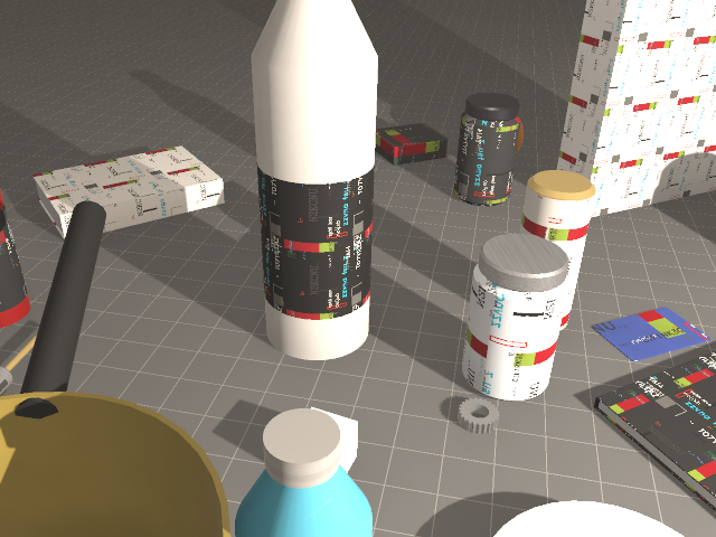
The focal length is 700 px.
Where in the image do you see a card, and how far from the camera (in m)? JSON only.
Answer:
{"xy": [650, 333], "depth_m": 0.604}

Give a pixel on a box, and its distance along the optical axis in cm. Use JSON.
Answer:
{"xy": [411, 143], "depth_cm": 92.2}

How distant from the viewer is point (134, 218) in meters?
0.76

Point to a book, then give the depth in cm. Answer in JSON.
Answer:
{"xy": [131, 188], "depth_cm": 77.1}

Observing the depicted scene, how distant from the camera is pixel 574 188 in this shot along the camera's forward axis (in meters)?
0.54

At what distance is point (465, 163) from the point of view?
2.628ft

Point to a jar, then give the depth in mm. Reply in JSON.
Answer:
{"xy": [515, 316], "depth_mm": 481}

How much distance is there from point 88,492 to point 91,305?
272 millimetres

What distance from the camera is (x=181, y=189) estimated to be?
0.78 meters

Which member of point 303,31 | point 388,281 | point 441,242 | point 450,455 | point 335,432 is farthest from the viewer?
point 441,242

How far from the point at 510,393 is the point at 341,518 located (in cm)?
26.8

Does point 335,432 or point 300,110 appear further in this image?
point 300,110

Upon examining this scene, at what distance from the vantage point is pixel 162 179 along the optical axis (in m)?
0.79

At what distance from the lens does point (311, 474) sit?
26.1 centimetres

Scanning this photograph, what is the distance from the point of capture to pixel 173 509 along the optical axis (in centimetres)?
36.6

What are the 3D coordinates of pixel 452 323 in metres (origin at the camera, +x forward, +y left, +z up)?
(0.612, -0.083, -0.049)

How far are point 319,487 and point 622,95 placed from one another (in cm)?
60.8

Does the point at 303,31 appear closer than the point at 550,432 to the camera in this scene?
Yes

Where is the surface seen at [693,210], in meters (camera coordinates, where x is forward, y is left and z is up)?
(0.823, -0.396, 0.068)

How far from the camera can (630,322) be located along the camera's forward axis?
2.028 feet

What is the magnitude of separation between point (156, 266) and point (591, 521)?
461 millimetres
